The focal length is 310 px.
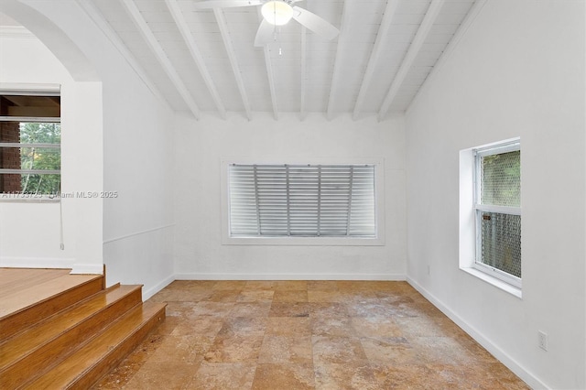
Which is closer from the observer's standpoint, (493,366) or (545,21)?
(545,21)

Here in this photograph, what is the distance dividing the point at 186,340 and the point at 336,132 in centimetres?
352

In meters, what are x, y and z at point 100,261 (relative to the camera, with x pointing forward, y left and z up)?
(3.04, 1.90, -0.66)

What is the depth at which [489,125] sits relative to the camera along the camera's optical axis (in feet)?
8.80

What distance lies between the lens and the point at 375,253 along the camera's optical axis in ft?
16.1

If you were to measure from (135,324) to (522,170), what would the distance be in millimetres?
3521

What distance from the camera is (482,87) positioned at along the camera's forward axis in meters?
2.77

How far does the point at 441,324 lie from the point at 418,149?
2.25 meters

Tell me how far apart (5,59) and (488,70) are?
16.5 ft

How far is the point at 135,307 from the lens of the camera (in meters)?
3.16

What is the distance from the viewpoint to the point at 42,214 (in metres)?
3.55

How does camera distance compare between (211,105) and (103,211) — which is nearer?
(103,211)

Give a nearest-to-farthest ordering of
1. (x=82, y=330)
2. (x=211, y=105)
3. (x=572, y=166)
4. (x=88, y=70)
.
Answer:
(x=572, y=166)
(x=82, y=330)
(x=88, y=70)
(x=211, y=105)

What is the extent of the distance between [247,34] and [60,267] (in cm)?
333

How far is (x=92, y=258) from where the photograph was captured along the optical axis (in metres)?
3.03

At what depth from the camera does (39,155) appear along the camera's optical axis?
3607mm

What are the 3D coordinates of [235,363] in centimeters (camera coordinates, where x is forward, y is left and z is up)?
(251, 47, -138)

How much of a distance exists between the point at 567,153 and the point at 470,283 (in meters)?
1.60

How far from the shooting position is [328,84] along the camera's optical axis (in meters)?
4.16

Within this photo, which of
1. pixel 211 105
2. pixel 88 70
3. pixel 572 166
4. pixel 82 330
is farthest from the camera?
pixel 211 105

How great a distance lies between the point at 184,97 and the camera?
4.25 meters

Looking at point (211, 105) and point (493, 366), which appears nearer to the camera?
point (493, 366)

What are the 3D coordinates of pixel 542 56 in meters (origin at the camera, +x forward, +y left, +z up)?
(2.09, -1.70, 0.94)
